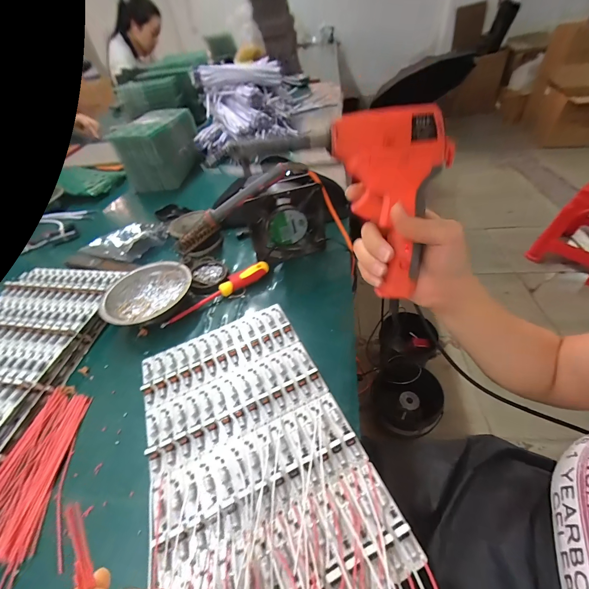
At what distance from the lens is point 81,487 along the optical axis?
0.278 meters

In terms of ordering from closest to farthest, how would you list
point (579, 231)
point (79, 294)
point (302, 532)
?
1. point (302, 532)
2. point (79, 294)
3. point (579, 231)

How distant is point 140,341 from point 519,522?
0.474 metres

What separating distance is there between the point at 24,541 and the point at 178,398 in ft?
0.530

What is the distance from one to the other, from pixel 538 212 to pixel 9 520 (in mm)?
2006

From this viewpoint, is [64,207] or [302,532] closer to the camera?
[302,532]

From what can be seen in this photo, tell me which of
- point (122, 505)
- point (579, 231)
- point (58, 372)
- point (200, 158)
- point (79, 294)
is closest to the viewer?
point (122, 505)

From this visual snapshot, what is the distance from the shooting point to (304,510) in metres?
0.245

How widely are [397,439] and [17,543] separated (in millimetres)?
885

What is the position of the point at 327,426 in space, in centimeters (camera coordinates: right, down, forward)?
(3.3, 13.2, 28.7)

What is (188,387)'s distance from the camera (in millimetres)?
338

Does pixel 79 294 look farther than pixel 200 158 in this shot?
No

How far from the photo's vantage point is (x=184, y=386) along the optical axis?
1.111 ft

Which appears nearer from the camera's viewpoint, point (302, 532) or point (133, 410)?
point (302, 532)

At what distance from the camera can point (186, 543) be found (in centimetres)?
23.8

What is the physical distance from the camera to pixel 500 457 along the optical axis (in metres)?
0.351

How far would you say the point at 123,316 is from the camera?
0.416 metres

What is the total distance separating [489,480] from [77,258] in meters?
0.729

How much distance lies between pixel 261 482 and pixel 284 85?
4.893 feet

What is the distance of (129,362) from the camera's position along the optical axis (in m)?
0.376

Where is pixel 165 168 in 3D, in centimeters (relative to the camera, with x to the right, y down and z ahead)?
(-34.0, -33.1, 75.4)

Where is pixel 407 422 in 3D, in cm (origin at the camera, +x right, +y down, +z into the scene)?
(35.9, 40.6, 90.8)

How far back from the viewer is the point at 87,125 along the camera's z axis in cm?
121.6
